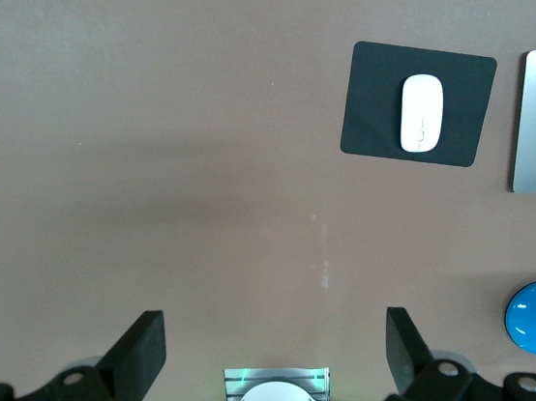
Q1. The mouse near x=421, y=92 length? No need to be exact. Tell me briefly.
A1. Approximately 11 centimeters.

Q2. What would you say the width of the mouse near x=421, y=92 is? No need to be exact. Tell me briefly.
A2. Around 6 centimeters, I'd say.

